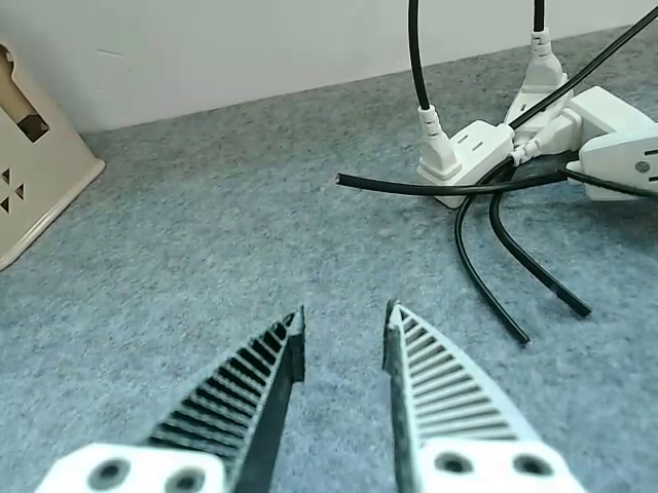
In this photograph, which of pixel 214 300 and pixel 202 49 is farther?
pixel 202 49

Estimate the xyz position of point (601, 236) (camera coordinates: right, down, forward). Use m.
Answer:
(0.124, -0.005, 0.212)

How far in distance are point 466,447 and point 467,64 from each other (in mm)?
356

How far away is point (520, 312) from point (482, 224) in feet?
0.194

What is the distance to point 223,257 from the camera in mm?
294

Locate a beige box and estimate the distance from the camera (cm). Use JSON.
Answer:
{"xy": [31, 154], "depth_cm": 38.2}

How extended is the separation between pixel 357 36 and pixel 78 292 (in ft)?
0.990

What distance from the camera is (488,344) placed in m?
0.193

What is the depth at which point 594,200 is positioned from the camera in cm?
23.0

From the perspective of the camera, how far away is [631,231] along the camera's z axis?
210mm

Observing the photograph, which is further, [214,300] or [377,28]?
[377,28]

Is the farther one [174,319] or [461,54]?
[461,54]

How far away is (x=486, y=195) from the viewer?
25.7 centimetres

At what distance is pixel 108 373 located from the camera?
251 mm

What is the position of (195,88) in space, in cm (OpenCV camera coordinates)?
(-13.2, -15.7, 45.7)

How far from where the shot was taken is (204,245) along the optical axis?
0.309 metres

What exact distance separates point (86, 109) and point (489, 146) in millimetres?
429

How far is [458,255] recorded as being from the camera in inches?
9.23
